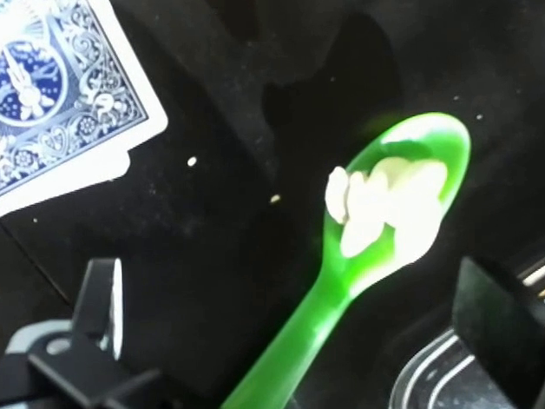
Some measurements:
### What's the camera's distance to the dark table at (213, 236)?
~19.3 centimetres

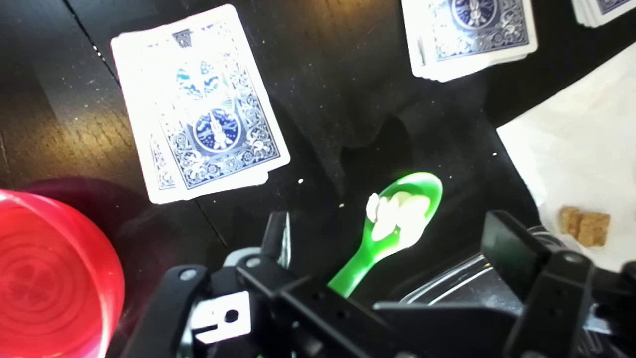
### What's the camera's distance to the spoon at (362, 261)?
~20.2 centimetres

